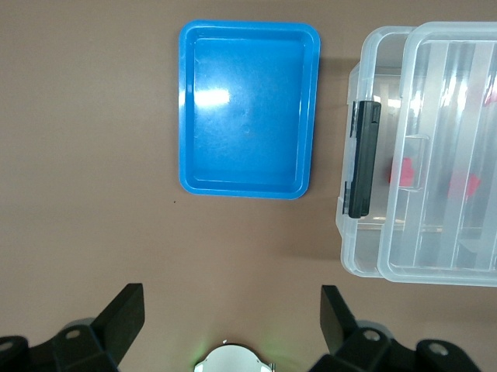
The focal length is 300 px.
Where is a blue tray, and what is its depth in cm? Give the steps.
Pixel: (249, 73)
Opposite edges: (244, 196), (250, 22)
Apparent size = √((250 - 244)² + (196 - 22)²) = 174 px
Physical size ≈ 32.9 cm
Depth = focal length · physical size / apparent size = 300 · 32.9 / 174 = 56.7 cm
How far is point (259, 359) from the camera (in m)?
0.733
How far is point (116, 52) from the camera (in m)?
0.590
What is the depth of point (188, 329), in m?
0.721
